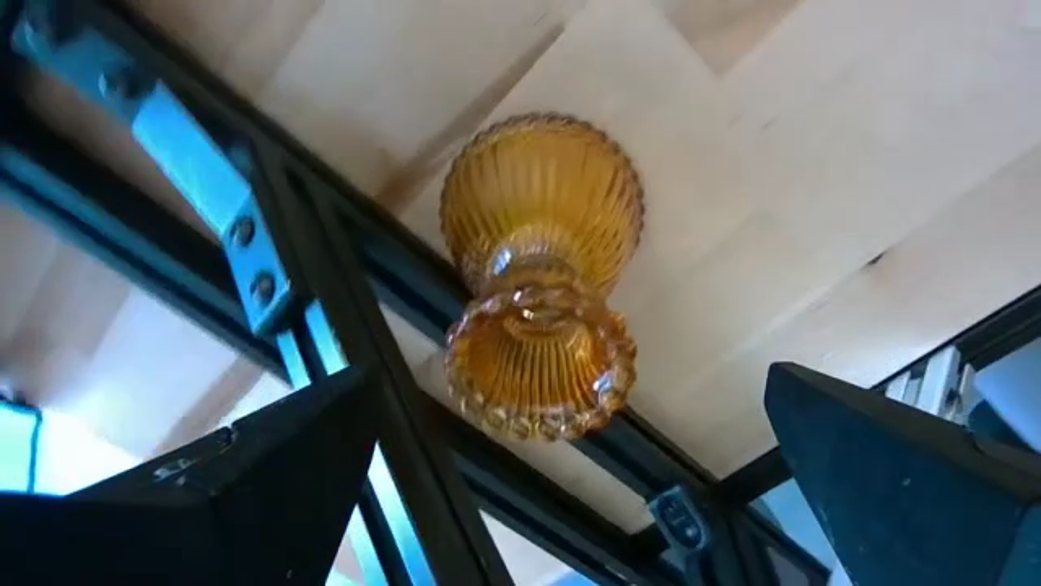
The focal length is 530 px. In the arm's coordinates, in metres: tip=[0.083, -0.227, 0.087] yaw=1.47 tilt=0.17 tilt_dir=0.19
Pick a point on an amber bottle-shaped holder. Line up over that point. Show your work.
Amber bottle-shaped holder: at (544, 194)
Where the gripper would land: (538, 218)
Error right in the image ≈ -0.001 m
Error up in the image ≈ 0.020 m
Image right, in the arm's axes = (cos(yaw), sin(yaw)) = (cos(1.47), sin(1.47)) = (0.101, 0.995)
Image up, in the arm's axes = (-sin(yaw), cos(yaw)) = (-0.995, 0.101)
Move = error right × image right + error up × image up = -0.001 × (0.101, 0.995) + 0.020 × (-0.995, 0.101) = (-0.020, 0.001) m
Goal = tip + move = (0.083, -0.227) + (-0.020, 0.001) = (0.063, -0.226) m
Distance to move = √((-0.020)² + 0.001²) = 0.02002 m
Already lined up (within 0.02 m)? 0.02002 ≥ 0.02, so no
